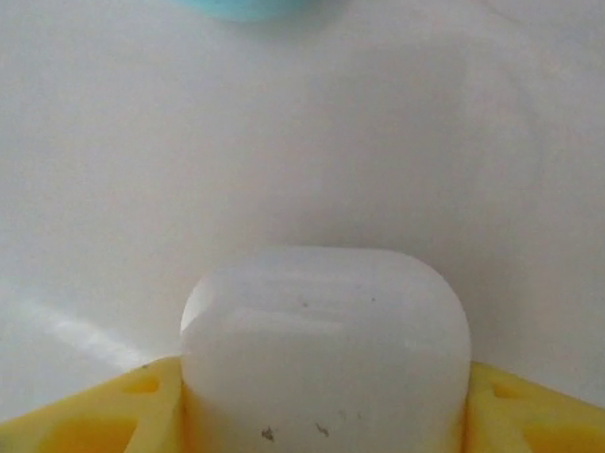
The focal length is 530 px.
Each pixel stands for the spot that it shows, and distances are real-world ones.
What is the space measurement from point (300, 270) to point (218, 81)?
0.04 m

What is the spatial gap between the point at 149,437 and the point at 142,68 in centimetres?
6.9

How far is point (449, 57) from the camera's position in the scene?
0.10 metres

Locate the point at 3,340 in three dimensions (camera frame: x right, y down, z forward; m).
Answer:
(-0.068, 0.026, 0.122)

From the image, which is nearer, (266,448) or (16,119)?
(266,448)

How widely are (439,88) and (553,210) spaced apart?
3.2 cm

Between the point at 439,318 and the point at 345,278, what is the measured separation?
14mm

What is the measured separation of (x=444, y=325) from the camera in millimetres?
74

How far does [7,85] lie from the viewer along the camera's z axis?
0.355 feet

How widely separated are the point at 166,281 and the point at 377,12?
2.70 inches

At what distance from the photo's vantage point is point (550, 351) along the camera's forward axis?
0.10 meters

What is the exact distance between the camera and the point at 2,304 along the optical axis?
120 millimetres

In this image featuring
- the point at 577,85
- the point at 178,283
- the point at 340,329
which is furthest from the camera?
the point at 178,283

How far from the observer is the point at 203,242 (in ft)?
0.36

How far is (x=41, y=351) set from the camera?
0.399 ft

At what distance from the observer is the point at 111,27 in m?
0.10

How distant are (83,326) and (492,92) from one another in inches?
3.87

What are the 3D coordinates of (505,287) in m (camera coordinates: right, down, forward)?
(0.040, 0.012, 0.104)

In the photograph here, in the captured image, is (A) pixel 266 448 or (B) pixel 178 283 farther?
(B) pixel 178 283

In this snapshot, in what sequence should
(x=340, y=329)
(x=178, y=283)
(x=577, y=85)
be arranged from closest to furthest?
(x=340, y=329) → (x=577, y=85) → (x=178, y=283)

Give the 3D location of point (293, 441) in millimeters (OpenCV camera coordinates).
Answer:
(-1, 30, 75)

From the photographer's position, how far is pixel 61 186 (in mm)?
112
